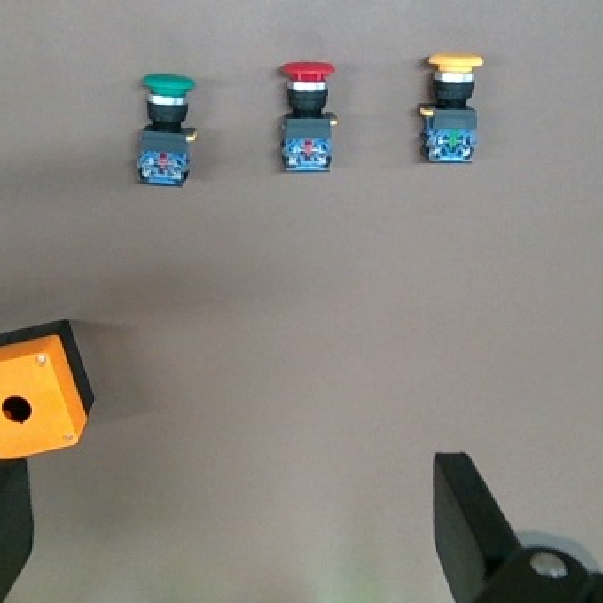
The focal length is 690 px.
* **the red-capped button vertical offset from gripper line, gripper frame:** Up 5 in.
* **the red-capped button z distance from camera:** 19 in.
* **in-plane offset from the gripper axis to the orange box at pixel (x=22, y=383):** Left 7 in and down 4 in.
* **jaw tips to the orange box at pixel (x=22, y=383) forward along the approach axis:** 13 in.
